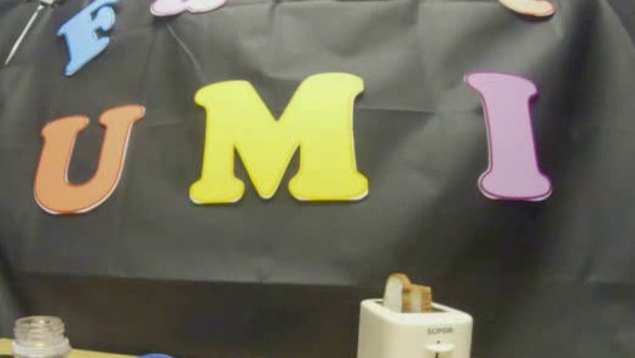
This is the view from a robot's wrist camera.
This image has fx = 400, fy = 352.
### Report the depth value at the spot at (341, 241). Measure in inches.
27.1 inches

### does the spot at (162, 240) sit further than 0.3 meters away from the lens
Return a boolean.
True

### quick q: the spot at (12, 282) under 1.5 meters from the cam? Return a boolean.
True

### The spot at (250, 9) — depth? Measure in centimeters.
100.3 centimeters

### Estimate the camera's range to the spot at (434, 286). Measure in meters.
0.637 meters

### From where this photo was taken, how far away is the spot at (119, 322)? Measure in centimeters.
69.4 centimeters

